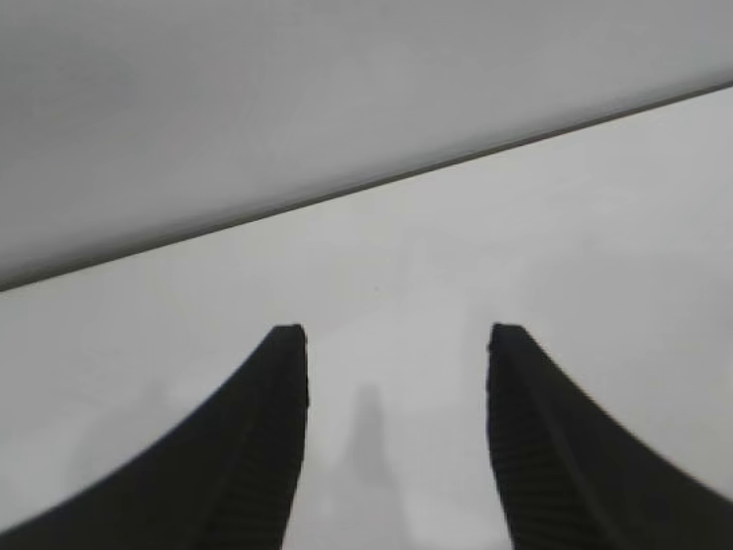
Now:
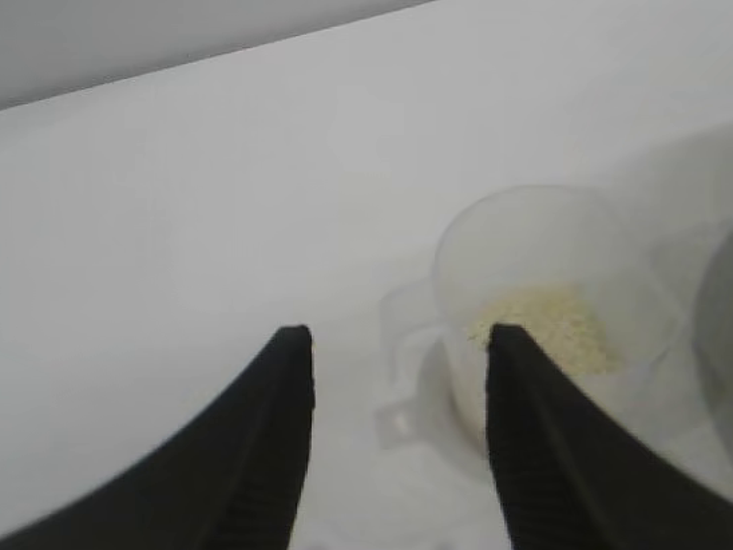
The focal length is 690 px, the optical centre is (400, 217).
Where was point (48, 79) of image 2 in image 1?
out of view
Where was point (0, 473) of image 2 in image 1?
out of view
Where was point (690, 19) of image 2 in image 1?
[728, 294]
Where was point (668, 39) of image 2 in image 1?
[697, 340]
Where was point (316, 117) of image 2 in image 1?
hidden
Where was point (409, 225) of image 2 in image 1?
out of view
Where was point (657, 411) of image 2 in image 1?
out of view
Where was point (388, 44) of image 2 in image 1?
[308, 304]
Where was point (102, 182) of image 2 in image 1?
out of view
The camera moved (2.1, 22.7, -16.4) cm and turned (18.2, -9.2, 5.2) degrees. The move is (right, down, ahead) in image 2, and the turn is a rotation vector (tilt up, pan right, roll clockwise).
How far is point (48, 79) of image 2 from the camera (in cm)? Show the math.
Same point in image 1: out of view, so can't triangulate
Depth: about 42.1 cm
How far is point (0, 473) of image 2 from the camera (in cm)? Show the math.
Same point in image 1: out of view, so can't triangulate
Depth: about 23.9 cm
